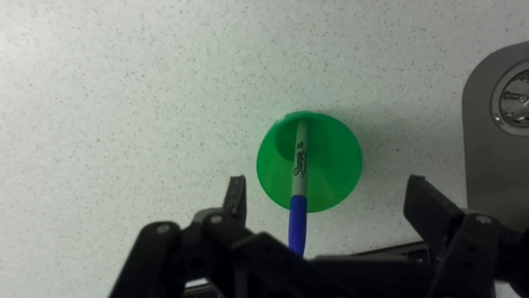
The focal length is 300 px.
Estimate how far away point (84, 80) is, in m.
0.282
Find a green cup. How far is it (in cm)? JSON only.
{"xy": [335, 180], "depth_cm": 24.7}
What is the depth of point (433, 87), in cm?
28.4
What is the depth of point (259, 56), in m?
0.276
